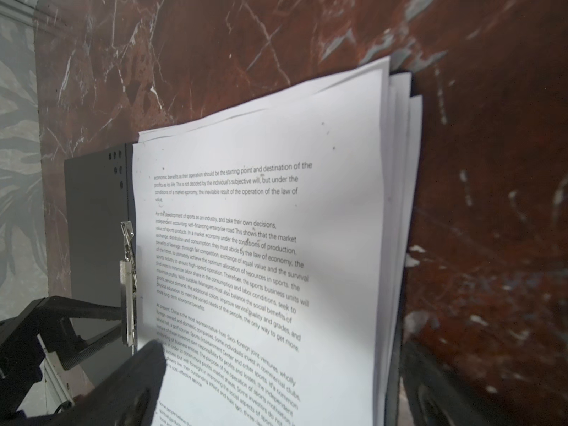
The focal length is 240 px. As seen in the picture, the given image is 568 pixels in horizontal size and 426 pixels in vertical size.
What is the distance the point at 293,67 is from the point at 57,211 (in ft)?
1.731

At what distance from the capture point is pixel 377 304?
100 mm

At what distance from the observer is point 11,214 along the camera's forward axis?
529 millimetres

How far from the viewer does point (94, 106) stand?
29.7cm

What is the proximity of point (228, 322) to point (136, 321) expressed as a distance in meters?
0.138

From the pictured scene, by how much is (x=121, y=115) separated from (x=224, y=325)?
229mm

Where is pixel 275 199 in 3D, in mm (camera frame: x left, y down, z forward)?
(5, -7, 129)

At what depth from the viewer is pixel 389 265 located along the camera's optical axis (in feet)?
0.319

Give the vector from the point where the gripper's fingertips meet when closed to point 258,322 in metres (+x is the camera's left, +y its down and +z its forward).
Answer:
(0.012, 0.009, 0.045)

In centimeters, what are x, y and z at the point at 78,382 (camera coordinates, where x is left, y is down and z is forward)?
(35.3, 27.3, 40.2)

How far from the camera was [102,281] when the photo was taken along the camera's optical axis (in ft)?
0.979

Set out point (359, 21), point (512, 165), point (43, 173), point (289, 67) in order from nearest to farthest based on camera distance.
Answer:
point (512, 165) < point (359, 21) < point (289, 67) < point (43, 173)

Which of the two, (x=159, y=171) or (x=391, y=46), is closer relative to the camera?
(x=391, y=46)

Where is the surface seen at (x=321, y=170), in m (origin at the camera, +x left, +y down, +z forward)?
(-0.017, -0.018, 0.113)

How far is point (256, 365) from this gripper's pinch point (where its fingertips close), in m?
0.060

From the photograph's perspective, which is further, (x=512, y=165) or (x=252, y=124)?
(x=252, y=124)

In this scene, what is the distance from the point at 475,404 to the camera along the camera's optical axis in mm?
62

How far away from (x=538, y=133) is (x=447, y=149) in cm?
2.2

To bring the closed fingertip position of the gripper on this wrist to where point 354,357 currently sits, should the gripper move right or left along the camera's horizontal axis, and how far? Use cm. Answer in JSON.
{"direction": "right", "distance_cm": 3.4}

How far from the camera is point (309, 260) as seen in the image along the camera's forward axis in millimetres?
118

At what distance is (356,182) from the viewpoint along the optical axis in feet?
0.339

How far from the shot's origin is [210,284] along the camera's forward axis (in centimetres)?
16.4

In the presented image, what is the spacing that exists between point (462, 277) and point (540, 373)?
31mm

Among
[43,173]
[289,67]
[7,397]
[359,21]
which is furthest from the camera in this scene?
[43,173]

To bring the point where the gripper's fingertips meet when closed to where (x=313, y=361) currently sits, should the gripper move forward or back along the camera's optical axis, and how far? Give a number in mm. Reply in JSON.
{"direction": "forward", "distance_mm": 24}

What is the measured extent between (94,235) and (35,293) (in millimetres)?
457
